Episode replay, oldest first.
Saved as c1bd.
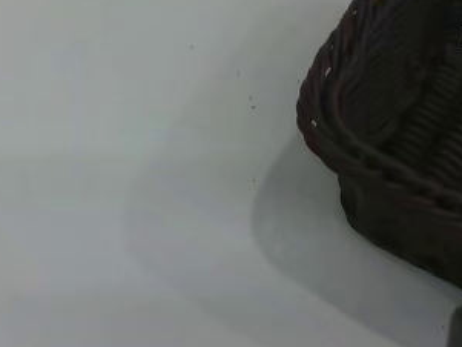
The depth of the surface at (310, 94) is 40.6 cm.
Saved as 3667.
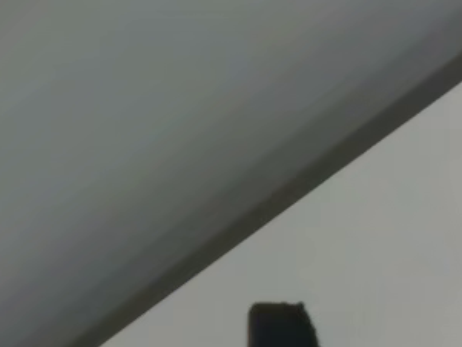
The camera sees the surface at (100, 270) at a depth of 48.3 cm.
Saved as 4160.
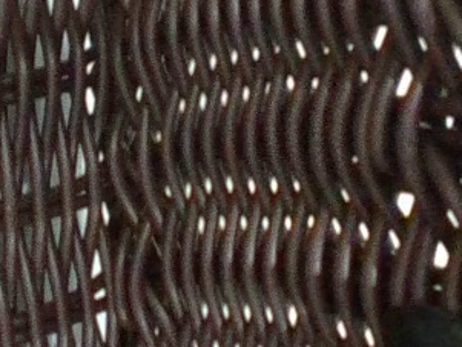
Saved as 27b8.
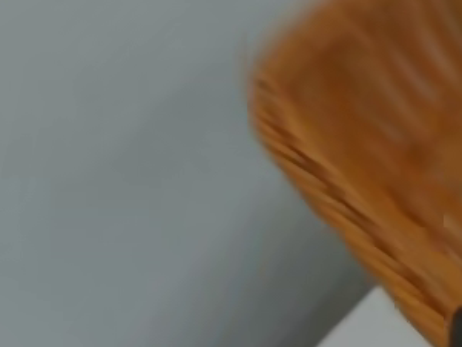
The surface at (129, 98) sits 50.3 cm from the camera.
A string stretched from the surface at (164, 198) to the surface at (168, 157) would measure 3.0 cm.
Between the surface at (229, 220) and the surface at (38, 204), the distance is 15.9 cm.
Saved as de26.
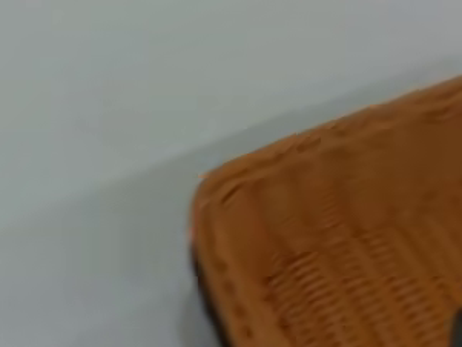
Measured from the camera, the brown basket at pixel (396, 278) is 56.2 cm away.
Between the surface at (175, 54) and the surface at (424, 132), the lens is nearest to the surface at (424, 132).
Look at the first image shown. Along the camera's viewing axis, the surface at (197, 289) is 45.2 cm out.
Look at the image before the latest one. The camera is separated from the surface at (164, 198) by 56.4 cm.
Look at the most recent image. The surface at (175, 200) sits 65.8 cm from the camera.
